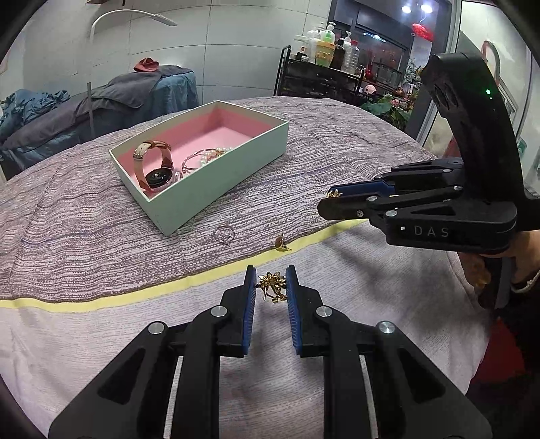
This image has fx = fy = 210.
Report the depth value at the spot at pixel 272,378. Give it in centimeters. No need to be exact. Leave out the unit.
11
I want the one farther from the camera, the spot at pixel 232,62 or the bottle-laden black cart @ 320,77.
spot at pixel 232,62
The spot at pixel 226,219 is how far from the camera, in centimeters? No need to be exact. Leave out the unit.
20
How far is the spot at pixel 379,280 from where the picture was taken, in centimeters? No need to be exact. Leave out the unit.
16
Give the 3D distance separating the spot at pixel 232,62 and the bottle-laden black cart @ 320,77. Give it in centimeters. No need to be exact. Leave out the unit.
68
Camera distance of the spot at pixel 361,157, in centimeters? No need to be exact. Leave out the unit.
30
